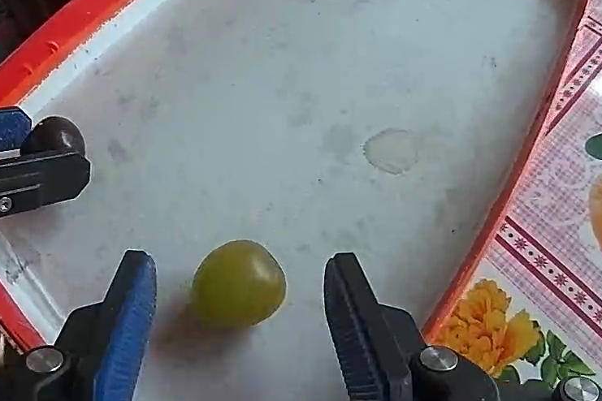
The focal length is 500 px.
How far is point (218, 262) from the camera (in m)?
0.140
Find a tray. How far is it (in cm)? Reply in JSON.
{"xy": [334, 58], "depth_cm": 21.1}
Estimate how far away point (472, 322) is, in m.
0.133
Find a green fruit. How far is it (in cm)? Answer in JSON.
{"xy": [239, 286], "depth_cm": 13.5}
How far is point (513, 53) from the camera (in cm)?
19.1
